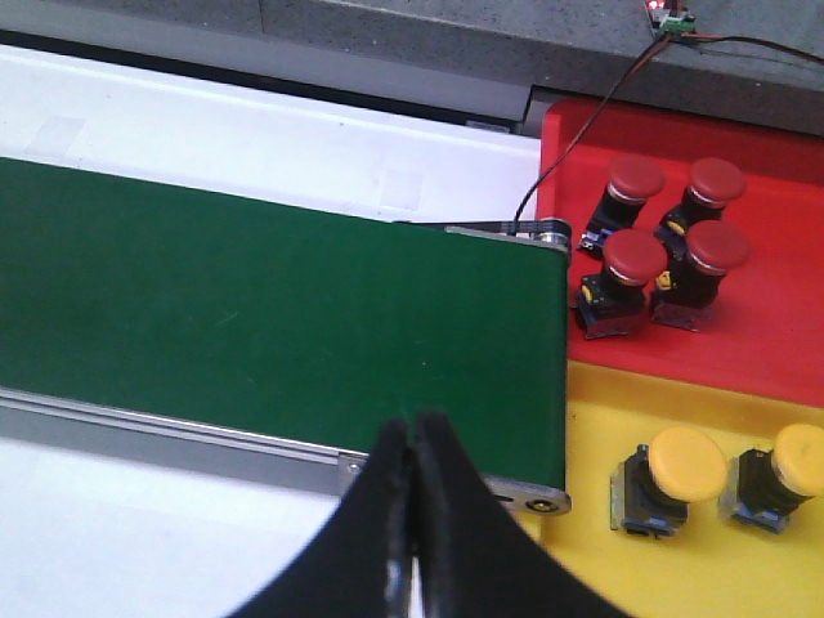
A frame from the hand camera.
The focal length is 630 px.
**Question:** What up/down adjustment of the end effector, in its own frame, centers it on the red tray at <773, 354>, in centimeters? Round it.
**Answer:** The up/down move of the end effector in its own frame that lines it up with the red tray at <773, 354> is 12 cm down.

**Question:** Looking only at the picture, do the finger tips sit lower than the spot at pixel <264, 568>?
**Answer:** No.

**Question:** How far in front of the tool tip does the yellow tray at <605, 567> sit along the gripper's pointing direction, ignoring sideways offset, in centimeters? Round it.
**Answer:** 18 cm along the approach axis.

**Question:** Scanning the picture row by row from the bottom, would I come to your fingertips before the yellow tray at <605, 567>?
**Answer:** No.

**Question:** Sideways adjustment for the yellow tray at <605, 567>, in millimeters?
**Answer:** Roughly 103 mm to the right for the yellow tray at <605, 567>.

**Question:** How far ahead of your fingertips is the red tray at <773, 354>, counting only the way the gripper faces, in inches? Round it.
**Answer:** Close to 12 in.

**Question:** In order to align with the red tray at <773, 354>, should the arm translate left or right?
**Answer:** The red tray at <773, 354>? right.

